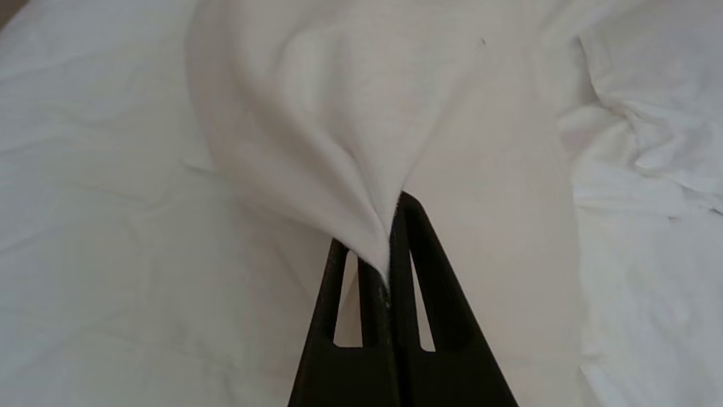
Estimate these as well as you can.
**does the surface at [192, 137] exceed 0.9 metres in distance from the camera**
no

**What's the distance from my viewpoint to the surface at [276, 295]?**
About 0.39 metres from the camera.

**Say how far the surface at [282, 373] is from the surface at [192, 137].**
My estimate is 0.24 metres.

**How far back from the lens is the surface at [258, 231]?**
About 0.41 metres.

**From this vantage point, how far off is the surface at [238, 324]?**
It's 0.37 metres away.

